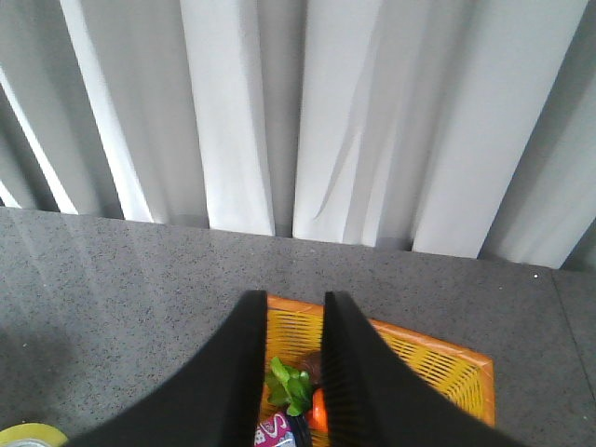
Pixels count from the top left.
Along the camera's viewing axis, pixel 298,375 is 48.8 cm out.
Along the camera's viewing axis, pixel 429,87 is 52.2 cm out.
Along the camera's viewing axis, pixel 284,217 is 69.2 cm out.
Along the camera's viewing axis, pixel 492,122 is 50.8 cm out.
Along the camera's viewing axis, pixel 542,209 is 60.7 cm out.
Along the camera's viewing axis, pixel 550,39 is 43.1 cm out.
